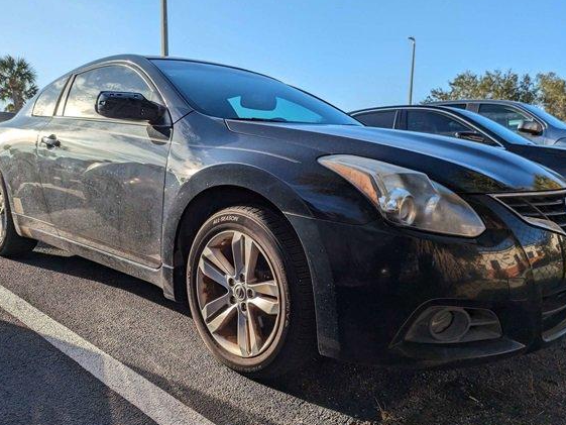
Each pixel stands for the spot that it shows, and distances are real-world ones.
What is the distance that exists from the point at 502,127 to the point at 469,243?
13.6 feet

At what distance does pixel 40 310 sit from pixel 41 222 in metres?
0.79

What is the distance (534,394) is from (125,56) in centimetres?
303

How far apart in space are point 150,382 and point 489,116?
606 centimetres

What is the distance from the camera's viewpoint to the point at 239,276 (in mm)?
2290

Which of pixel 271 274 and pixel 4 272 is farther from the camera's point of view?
pixel 4 272

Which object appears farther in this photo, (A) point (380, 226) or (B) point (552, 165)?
(B) point (552, 165)

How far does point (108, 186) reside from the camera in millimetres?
2923

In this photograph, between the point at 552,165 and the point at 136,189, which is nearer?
the point at 136,189

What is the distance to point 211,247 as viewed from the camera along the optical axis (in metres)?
2.40

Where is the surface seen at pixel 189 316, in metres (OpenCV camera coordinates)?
(-0.58, 0.64, 3.10)

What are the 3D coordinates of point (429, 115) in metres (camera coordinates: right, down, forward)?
(1.72, -1.14, 5.92)

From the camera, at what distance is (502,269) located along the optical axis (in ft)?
6.01

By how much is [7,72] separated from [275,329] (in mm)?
34373

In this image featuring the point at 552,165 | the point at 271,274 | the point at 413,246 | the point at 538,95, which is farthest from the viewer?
the point at 538,95

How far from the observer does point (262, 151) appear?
2.25 m

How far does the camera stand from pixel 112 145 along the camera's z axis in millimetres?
2957

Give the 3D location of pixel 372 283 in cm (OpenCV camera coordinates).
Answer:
(33, 26, 185)

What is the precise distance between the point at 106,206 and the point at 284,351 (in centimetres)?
147

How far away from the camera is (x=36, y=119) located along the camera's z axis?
3899 millimetres

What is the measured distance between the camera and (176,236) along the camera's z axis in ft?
8.41

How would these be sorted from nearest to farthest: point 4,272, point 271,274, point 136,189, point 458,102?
point 271,274 < point 136,189 < point 4,272 < point 458,102

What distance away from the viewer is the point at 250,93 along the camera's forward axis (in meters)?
3.28
